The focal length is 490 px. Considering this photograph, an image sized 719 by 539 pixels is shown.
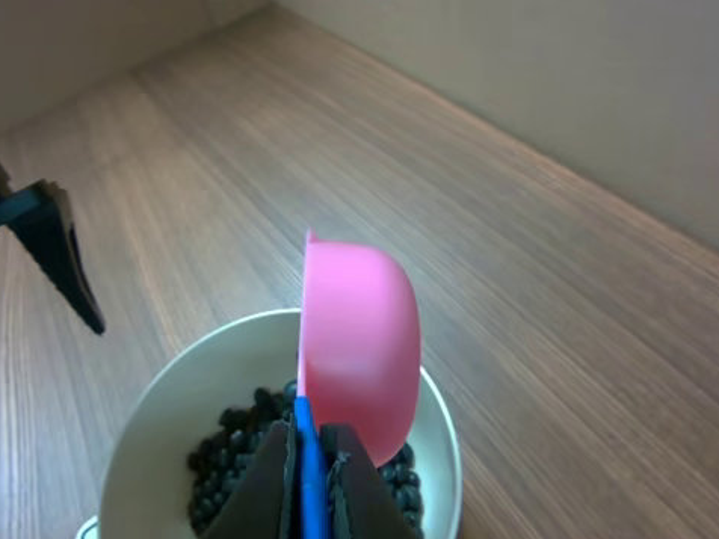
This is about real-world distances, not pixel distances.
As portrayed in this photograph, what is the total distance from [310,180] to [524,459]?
0.322m

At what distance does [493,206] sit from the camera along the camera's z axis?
1.424ft

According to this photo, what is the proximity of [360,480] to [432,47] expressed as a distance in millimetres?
534

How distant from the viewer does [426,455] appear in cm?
24.8

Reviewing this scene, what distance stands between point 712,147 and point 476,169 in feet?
0.578

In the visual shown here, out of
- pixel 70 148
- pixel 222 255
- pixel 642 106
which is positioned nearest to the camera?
pixel 642 106

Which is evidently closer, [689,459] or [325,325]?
[325,325]

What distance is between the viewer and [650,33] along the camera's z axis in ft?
1.083

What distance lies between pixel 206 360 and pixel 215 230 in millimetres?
234

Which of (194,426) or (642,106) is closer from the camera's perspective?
(194,426)

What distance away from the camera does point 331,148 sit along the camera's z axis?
528 mm

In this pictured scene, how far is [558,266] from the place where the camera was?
0.383 metres

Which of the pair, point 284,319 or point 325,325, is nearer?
point 325,325

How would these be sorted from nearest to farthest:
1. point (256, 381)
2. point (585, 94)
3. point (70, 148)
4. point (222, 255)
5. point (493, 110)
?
point (256, 381), point (585, 94), point (222, 255), point (493, 110), point (70, 148)

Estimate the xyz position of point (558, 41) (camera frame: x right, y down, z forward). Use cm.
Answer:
(15.3, -17.7, 39.2)

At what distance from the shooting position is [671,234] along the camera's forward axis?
0.383m

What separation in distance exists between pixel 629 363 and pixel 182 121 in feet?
1.856

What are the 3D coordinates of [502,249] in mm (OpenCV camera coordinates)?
(112, -16, 402)

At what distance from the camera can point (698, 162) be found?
0.351m

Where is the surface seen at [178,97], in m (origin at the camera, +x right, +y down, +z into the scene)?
(-0.257, -0.245, 0.673)

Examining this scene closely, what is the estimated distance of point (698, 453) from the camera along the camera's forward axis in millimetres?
288

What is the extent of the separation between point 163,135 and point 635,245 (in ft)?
1.759

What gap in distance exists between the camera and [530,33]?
411mm
